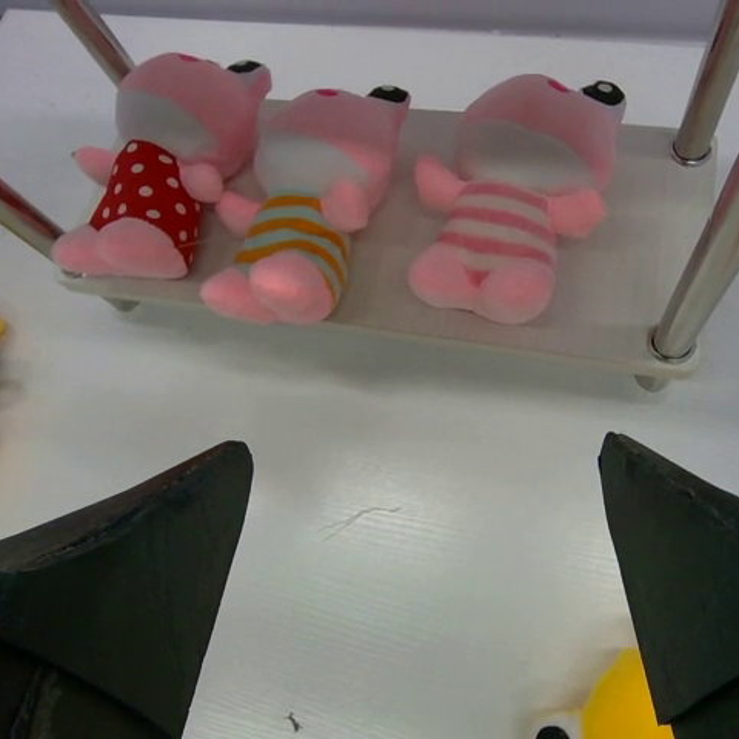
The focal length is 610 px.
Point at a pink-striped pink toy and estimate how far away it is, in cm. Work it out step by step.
Position in the image: (525, 183)
Edges: (488, 317), (531, 74)
Apparent span = √((531 - 488)² + (317 - 74)²) = 247 px
Physical span ≈ 15.6 cm
Distance from the camera = focal length · physical span / apparent span = 610 · 15.6 / 247 = 38.5 cm
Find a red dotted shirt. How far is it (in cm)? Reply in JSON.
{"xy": [145, 191], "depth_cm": 41.1}
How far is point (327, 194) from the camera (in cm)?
39.0
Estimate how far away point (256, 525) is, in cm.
45.7
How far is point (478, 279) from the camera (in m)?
0.373
